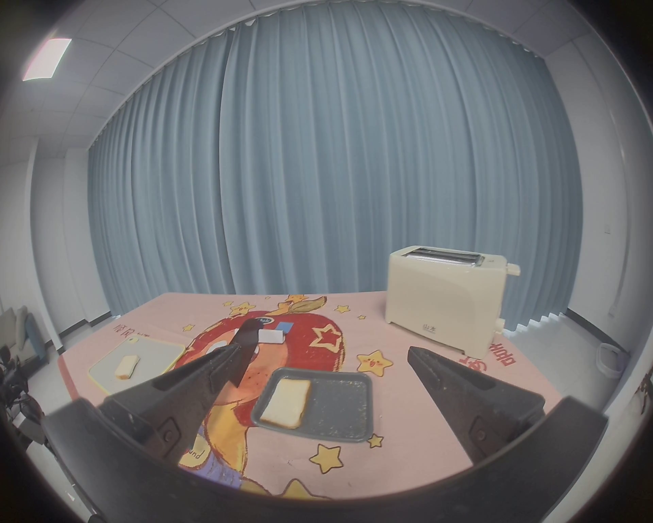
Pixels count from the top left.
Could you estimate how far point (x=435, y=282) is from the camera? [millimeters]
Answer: Looks like 273 millimeters.
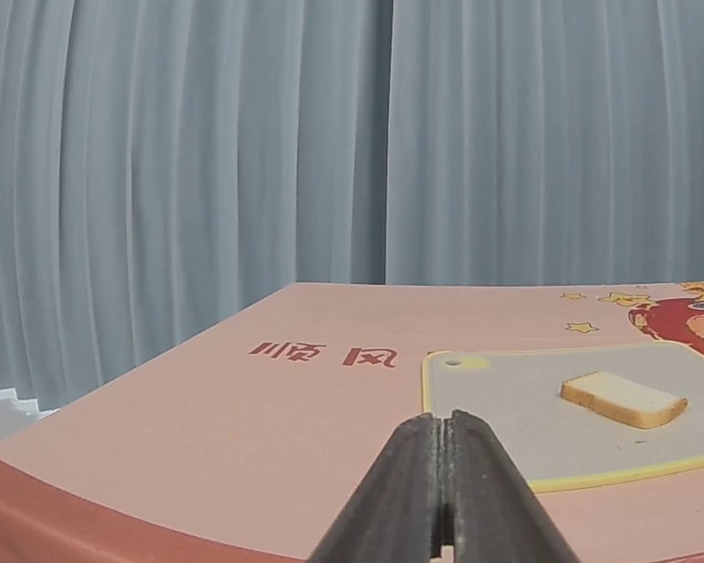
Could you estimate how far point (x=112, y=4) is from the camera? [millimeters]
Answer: Looks like 1239 millimeters.
